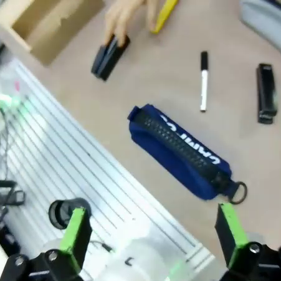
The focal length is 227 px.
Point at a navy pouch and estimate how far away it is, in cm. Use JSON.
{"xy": [180, 149], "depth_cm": 36.2}
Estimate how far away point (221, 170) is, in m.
0.344
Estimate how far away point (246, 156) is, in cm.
41.0
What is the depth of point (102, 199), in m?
0.637
